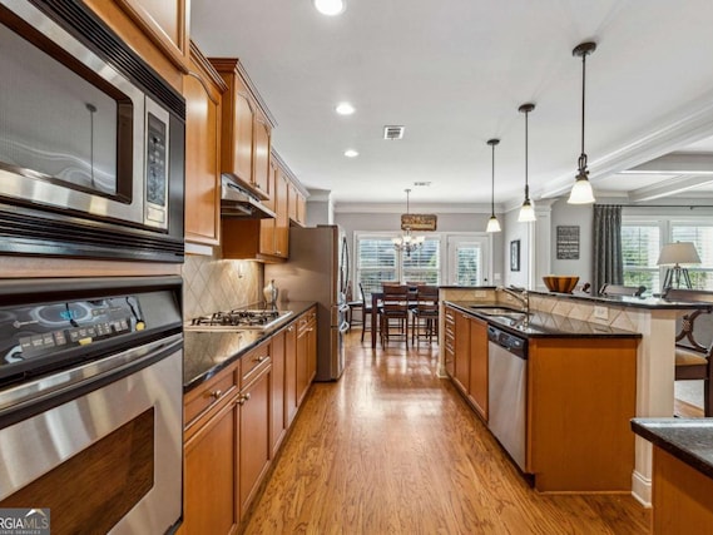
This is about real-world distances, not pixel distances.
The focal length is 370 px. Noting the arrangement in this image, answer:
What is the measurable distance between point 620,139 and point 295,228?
3552 mm

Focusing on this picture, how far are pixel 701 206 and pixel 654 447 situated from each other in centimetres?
824

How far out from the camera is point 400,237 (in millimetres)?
7216

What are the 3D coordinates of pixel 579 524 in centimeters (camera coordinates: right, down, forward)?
(111, 127, 178)

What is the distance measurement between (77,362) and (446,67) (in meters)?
2.51

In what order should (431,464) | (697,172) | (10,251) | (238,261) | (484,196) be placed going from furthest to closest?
(484,196)
(697,172)
(238,261)
(431,464)
(10,251)

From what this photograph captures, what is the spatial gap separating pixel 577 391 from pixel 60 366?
89.7 inches

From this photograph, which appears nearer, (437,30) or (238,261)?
(437,30)

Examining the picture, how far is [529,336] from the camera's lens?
79.9 inches

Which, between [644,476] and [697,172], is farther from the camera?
[697,172]

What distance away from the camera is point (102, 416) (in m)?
0.69

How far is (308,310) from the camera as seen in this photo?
11.7ft

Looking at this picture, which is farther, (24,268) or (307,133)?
(307,133)

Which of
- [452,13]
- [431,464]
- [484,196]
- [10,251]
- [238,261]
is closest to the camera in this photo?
[10,251]

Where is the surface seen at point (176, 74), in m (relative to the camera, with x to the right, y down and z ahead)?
(-0.49, -0.53, 1.03)

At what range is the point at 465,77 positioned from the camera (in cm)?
250

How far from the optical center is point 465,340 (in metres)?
3.27

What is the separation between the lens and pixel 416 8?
1.85 metres

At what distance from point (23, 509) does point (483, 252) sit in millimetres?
7632

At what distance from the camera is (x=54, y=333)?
24.3 inches

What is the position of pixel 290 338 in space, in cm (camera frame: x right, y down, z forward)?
(-48, 52, 271)

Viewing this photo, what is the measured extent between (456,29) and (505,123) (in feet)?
4.96

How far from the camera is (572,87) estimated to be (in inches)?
103
